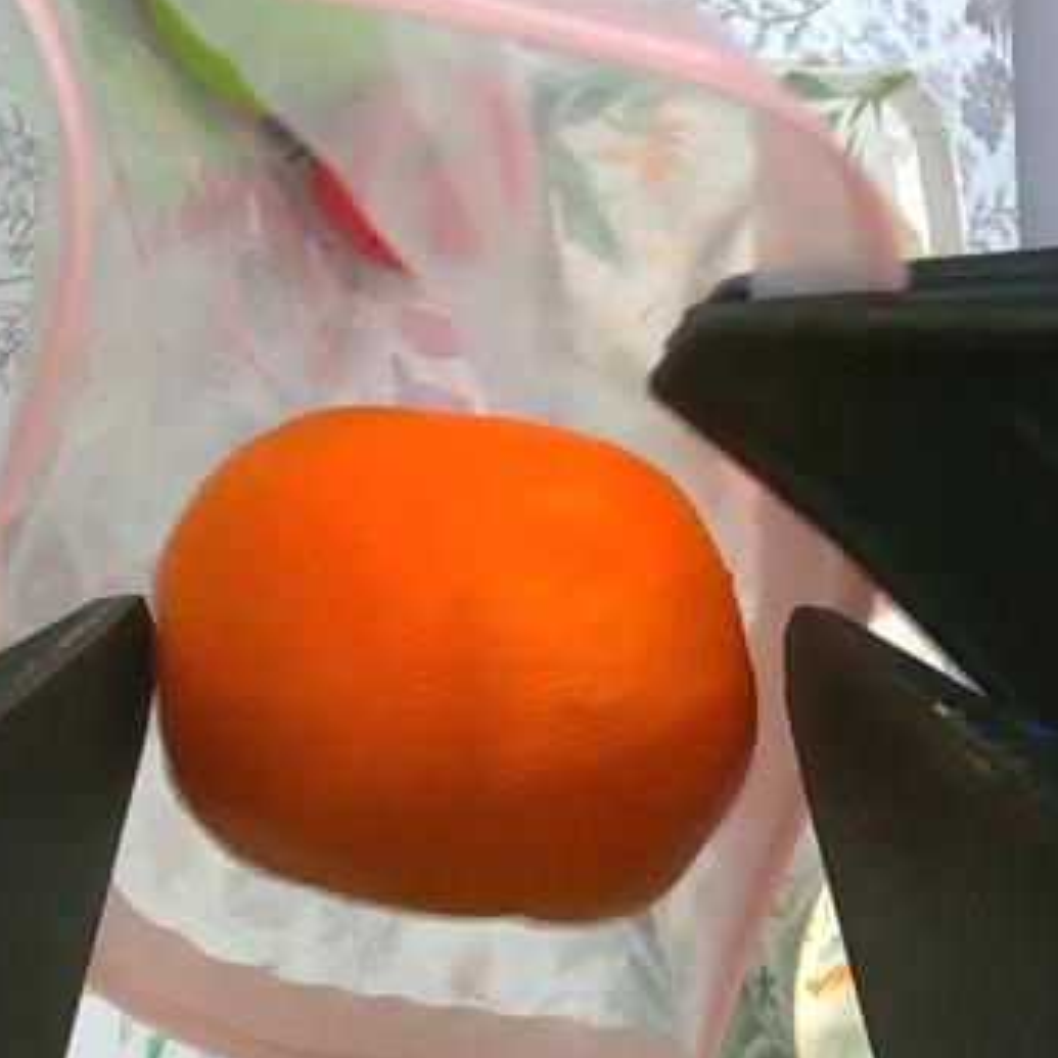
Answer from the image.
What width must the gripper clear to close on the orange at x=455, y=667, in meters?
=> Roughly 0.067 meters.
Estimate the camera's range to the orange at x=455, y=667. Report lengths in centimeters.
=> Roughly 12.2 centimeters.
